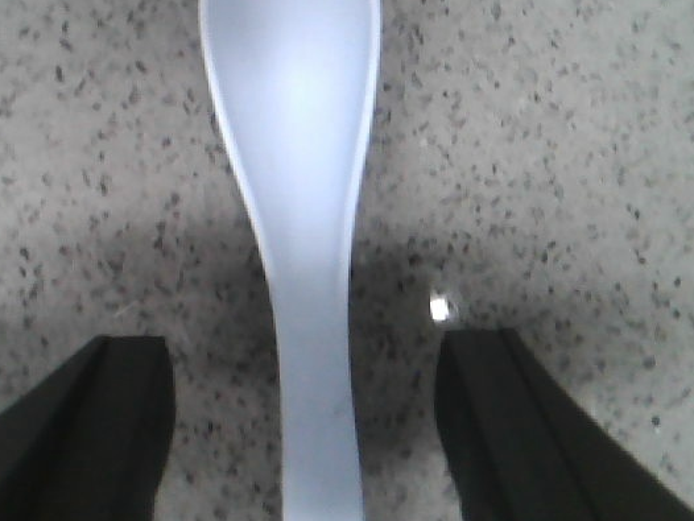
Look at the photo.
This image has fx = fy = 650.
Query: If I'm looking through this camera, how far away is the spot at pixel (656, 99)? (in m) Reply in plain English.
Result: The camera is separated from the spot at pixel (656, 99) by 0.170 m.
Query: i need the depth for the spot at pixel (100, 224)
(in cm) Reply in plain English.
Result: From where the picture was taken, the spot at pixel (100, 224) is about 14.3 cm away.
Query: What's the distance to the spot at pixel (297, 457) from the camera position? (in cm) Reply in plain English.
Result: Looking through the camera, the spot at pixel (297, 457) is about 14.1 cm away.
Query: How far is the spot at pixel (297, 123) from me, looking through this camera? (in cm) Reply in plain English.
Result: The spot at pixel (297, 123) sits 13.9 cm from the camera.
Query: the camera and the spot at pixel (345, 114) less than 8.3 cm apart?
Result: no
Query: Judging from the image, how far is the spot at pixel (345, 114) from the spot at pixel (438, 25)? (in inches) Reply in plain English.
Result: distance from the spot at pixel (345, 114) to the spot at pixel (438, 25) is roughly 1.9 in
